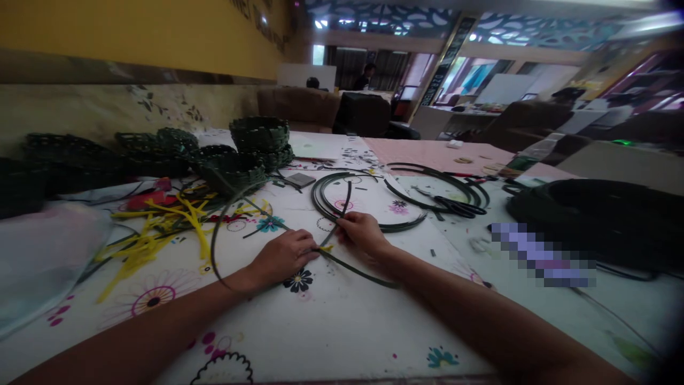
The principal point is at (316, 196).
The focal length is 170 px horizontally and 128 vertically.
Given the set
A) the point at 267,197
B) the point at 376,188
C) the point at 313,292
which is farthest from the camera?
the point at 376,188

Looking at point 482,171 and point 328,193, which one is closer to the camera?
point 328,193

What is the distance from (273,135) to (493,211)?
724mm

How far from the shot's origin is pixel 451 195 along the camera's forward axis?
0.549 m

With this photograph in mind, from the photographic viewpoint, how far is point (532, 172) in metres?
0.722

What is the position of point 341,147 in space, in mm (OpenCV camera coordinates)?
(132, -340, 876)

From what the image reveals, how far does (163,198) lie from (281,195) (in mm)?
312

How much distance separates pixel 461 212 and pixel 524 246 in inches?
5.83

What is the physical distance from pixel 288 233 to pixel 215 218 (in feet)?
0.679

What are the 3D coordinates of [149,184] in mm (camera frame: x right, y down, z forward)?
(-469, -44, 465)

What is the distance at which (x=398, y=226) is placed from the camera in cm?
40.0

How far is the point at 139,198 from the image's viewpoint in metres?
0.452

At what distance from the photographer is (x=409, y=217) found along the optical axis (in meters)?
0.428

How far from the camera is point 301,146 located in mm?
810

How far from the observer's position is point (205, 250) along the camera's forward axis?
321 millimetres

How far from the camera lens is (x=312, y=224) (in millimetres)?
398

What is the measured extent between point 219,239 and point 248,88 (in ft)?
6.442

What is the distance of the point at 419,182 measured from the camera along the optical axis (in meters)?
0.619

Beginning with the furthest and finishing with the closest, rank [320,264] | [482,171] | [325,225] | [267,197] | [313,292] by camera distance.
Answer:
1. [482,171]
2. [267,197]
3. [325,225]
4. [320,264]
5. [313,292]

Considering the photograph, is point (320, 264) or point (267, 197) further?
point (267, 197)

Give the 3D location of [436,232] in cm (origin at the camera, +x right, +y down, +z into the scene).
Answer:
(28.9, 11.6, 40.0)

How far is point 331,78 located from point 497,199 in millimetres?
2958

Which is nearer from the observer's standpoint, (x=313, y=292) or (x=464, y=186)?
(x=313, y=292)
